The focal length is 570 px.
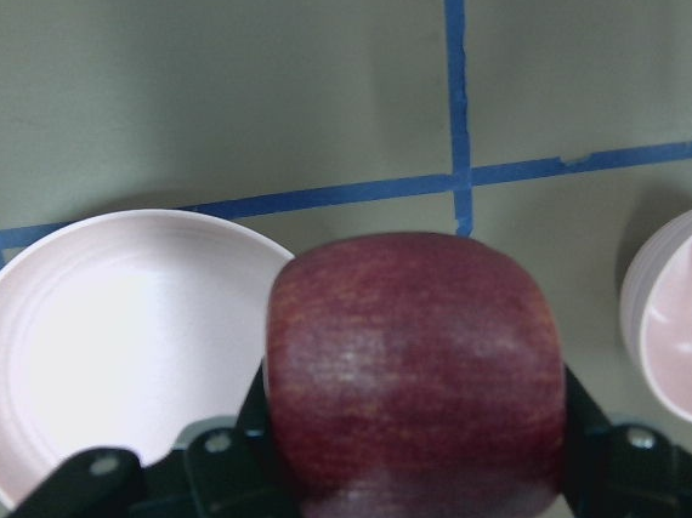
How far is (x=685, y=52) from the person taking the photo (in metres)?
0.287

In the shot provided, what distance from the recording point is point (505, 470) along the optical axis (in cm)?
12.1

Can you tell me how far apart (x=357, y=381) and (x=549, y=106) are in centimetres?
22.5

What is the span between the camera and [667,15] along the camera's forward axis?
28.1 centimetres

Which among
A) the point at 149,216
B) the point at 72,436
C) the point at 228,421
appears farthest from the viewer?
the point at 72,436

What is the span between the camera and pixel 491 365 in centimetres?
12.2

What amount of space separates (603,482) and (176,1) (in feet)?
0.853

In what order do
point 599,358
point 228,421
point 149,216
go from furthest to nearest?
1. point 599,358
2. point 149,216
3. point 228,421

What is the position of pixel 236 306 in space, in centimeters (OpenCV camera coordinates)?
(-5.8, 2.5, 30.5)

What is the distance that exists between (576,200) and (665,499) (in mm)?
247

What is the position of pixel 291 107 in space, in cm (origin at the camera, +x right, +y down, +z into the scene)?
(-2.7, -7.5, 28.0)

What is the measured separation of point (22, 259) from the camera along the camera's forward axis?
0.261 meters

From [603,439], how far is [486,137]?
8.25 inches

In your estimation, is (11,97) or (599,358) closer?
(11,97)

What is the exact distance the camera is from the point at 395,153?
0.291 m

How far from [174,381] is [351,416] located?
8.64 inches

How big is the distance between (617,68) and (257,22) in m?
0.184

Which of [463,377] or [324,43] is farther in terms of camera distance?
[324,43]

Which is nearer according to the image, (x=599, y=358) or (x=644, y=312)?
(x=644, y=312)

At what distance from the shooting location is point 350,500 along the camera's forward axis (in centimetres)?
12.0

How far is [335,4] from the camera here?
0.878ft

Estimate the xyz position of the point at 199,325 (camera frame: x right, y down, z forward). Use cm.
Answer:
(-7.8, 3.5, 30.7)

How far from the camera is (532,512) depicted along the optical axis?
0.419 feet
